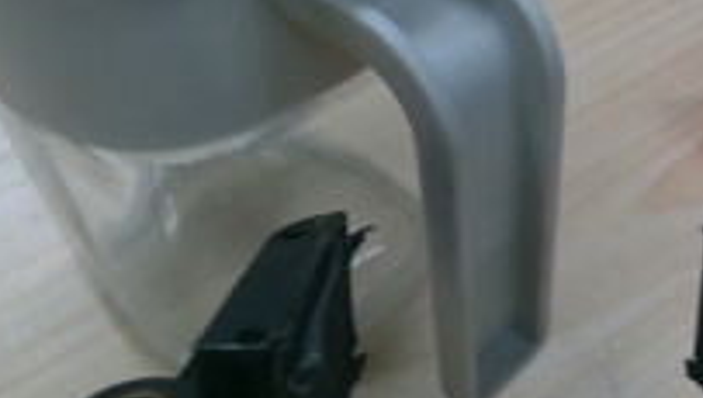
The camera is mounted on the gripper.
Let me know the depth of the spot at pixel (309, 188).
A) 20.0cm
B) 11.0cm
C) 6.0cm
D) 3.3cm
A
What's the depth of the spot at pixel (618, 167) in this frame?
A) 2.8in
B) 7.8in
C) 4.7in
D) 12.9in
B
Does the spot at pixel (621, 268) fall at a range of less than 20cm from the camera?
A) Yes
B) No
A
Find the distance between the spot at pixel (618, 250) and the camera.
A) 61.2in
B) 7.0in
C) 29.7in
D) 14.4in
B
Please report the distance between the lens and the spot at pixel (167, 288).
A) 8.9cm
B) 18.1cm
B
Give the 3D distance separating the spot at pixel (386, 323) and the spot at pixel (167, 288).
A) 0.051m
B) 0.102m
A
